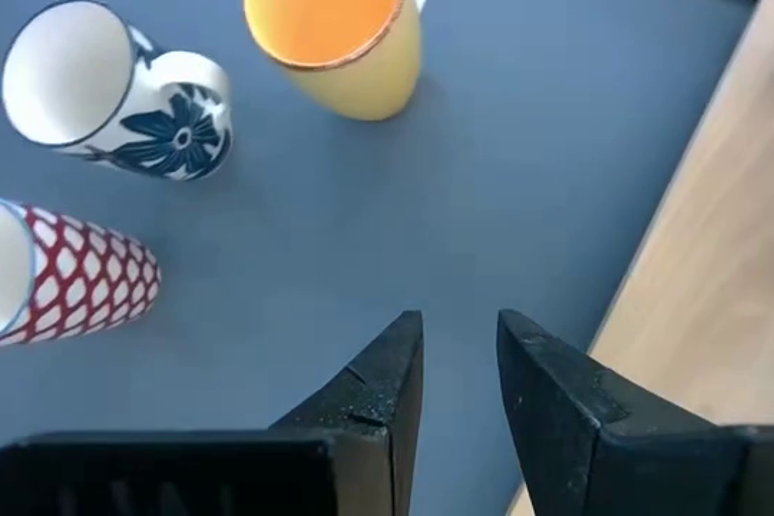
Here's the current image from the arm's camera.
To slide the blue-and-white mug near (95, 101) to the horizontal centre of the photo, which way should it move, right or left? -> right
Which side of centre, left or right, is the only one the blue-and-white mug is present in? -> left
